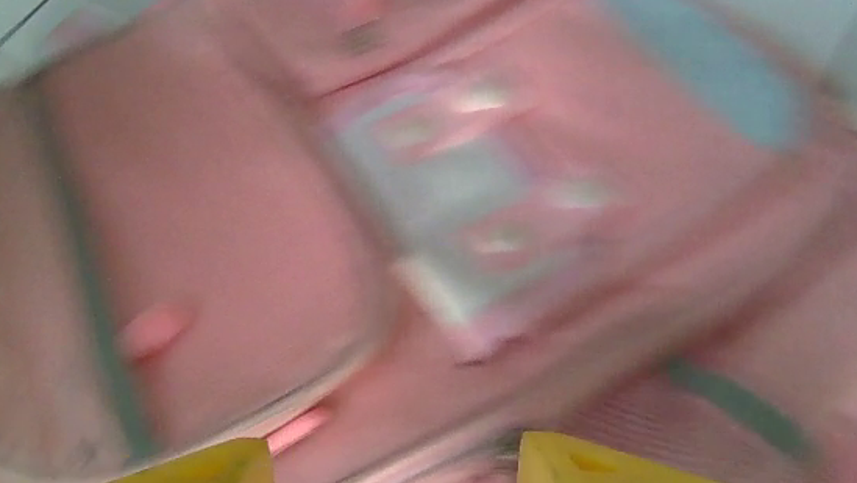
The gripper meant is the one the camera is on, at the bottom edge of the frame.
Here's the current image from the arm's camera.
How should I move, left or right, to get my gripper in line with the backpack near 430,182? In the photo, the backpack is found to the right of the gripper.
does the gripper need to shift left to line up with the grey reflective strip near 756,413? no
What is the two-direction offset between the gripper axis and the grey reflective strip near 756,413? The in-plane displacement from the gripper axis to the grey reflective strip near 756,413 amounts to 115 mm to the right and 61 mm down.
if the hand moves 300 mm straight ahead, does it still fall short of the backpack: no
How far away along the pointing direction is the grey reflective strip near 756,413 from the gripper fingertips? Moving straight along its axis, the tool tip reaches the level of the grey reflective strip near 756,413 after 79 mm.
